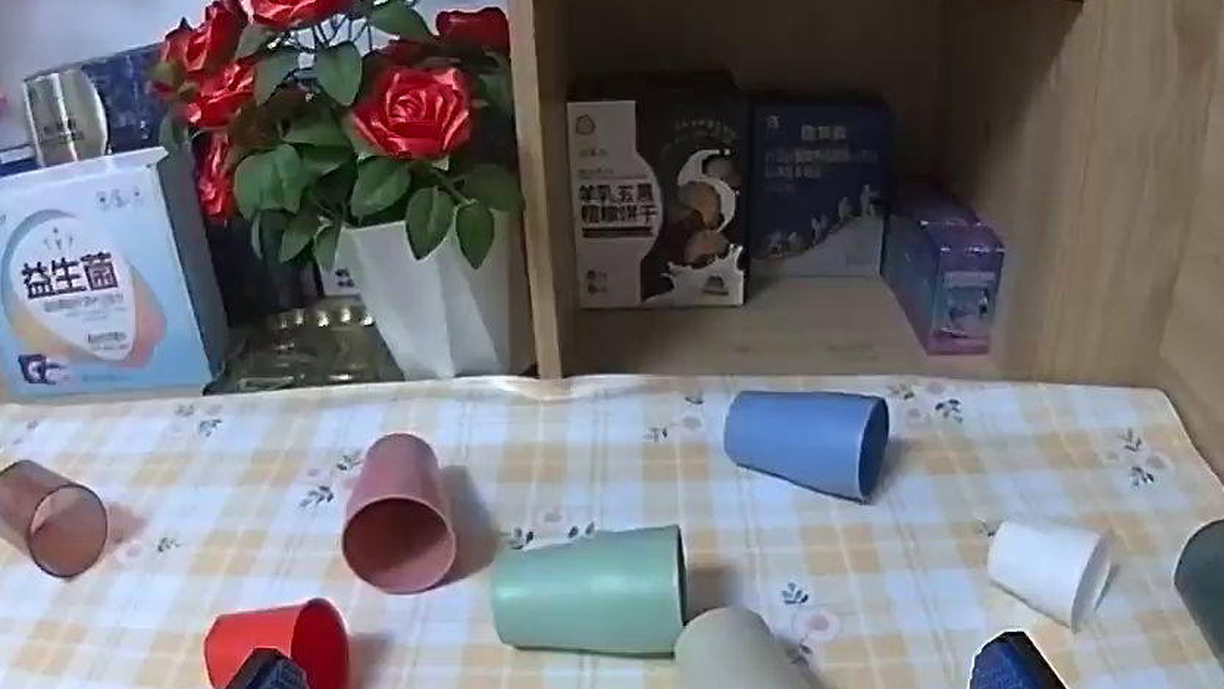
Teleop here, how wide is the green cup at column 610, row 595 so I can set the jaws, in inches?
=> 2.5 inches
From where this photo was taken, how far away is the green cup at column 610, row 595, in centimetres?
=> 47.7 centimetres
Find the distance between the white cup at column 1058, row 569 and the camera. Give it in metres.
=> 0.486 metres
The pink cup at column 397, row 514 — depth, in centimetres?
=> 58.2 centimetres
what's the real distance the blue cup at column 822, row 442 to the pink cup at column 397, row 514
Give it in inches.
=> 11.2 inches
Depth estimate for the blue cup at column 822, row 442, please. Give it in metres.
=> 0.597 metres
